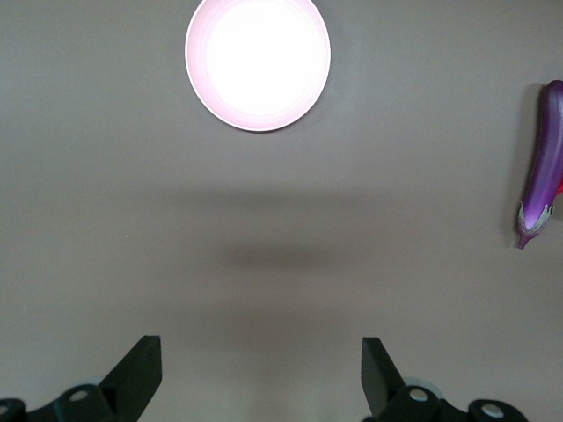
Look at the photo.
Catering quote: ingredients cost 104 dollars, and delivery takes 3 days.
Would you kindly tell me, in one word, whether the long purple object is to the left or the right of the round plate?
Right

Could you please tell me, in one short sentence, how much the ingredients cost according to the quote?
The ingredients cost 104 dollars.

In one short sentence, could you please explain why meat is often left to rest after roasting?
Resting helps the meat hold on to its juices when it is cut.

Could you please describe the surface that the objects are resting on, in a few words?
A plain, smooth grey surface

From where this photo was taken, how far away is the round pale pink plastic plate near [258, 62]? A rough figure will do.
about 48cm

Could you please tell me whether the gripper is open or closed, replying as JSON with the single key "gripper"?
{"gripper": "open"}

